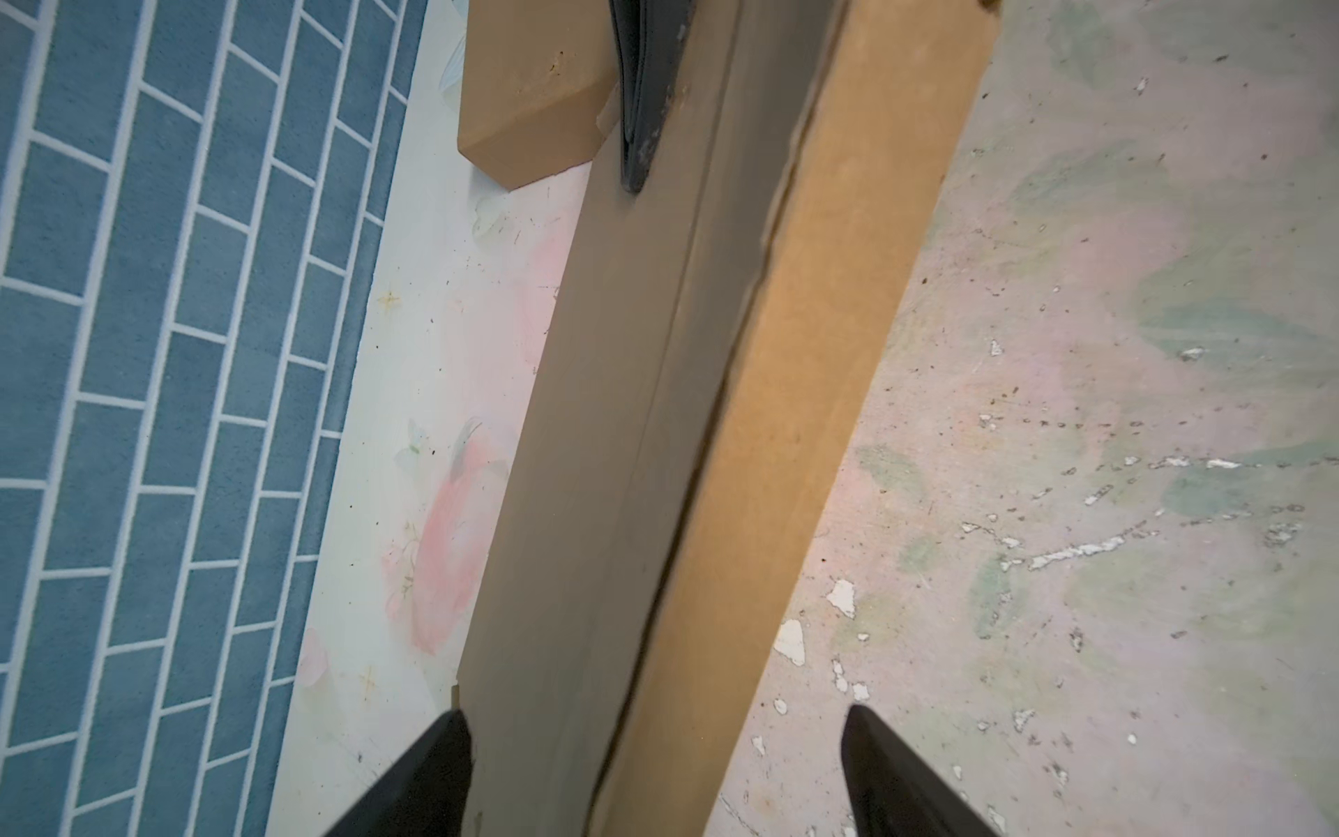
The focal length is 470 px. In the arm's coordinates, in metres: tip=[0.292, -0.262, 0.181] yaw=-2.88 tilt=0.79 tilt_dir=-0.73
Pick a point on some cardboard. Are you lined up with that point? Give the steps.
Cardboard: pixel (541, 68)
Where the gripper would land if it went straight down: (646, 730)
Gap right in the image ≈ -0.137 m
Gap up in the image ≈ 0.320 m
Image right, in the arm's axes = (cos(yaw), sin(yaw)) = (cos(-2.88), sin(-2.88)) = (-0.966, -0.259)
Image up, in the arm's axes = (-sin(yaw), cos(yaw)) = (0.259, -0.966)
Move = gap right * image right + gap up * image up = -0.137 * (-0.966, -0.259) + 0.320 * (0.259, -0.966) = (0.215, -0.274) m
Target = tip + move = (0.292, -0.262) + (0.215, -0.274) = (0.507, -0.536) m
Distance to move = sqrt(0.215^2 + (-0.274)^2) = 0.348 m
Lined up (within 0.02 m)? 0.348 >= 0.02, so no
